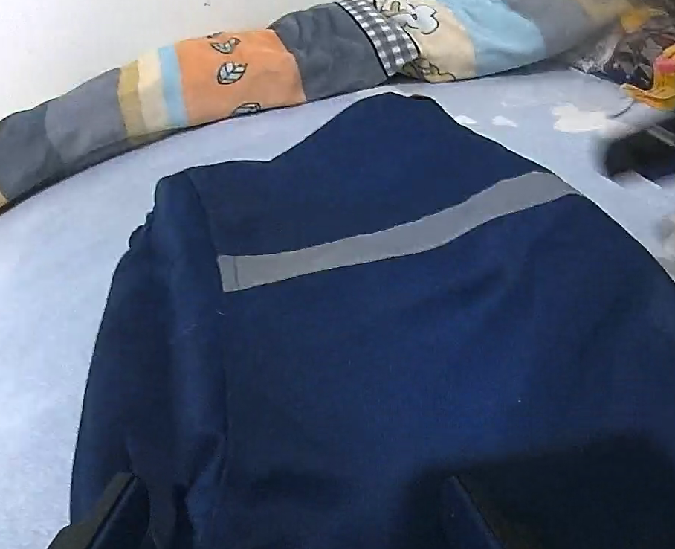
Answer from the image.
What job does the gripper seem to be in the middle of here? Handling or folding clothing
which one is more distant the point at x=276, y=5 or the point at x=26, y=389 The point at x=276, y=5 sits farther back.
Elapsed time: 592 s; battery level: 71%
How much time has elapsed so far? 592 s
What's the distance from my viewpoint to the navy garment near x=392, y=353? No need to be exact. Looks like 15 cm.
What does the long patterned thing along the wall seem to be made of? It seems to be made of soft printed fabric.
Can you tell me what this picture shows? A navy garment with a grey stripe lies on a pale blue surface, with a colourful patterned fabric roll behind it and dark gripper parts at the bottom edge.
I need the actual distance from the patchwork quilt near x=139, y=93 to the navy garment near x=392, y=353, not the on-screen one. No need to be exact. My estimate is 58 cm.
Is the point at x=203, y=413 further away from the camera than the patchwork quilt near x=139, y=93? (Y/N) N
